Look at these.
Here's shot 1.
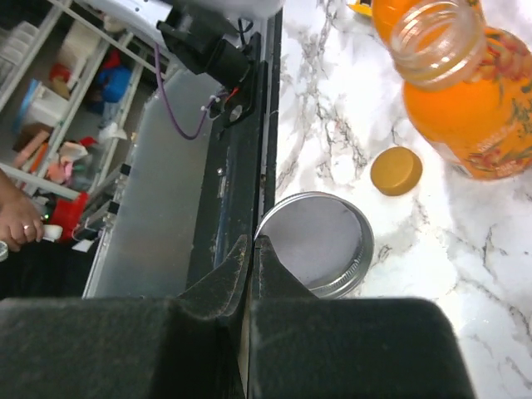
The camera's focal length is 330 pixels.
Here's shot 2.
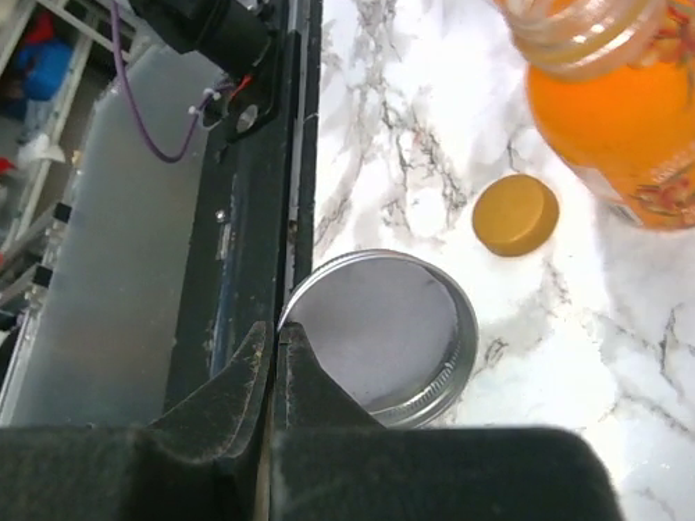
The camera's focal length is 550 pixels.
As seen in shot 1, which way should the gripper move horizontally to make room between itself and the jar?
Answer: left
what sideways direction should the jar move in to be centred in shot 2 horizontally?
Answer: left
